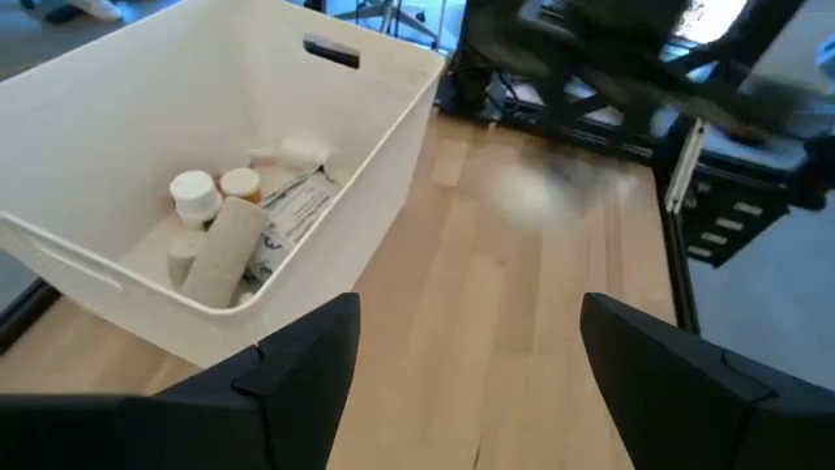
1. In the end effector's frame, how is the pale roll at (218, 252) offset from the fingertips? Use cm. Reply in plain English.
The TCP reaches the pale roll at (218, 252) after a tool-frame translation of 22.1 cm left, 10.6 cm down and 30.6 cm forward.
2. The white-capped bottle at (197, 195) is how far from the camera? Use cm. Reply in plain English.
The camera is 45.0 cm from the white-capped bottle at (197, 195).
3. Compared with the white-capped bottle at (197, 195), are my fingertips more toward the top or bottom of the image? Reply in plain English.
The fingertips are nearer the bottom of the image than the white-capped bottle at (197, 195).
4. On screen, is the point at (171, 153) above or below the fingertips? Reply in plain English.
In the photo, the point at (171, 153) is above the fingertips.
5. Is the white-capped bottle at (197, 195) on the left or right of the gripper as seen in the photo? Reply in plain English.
That's left.
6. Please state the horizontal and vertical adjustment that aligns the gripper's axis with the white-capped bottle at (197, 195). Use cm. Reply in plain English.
To center the white-capped bottle at (197, 195) on the tool axis, the gripper moves 25.1 cm left and 5.4 cm down.
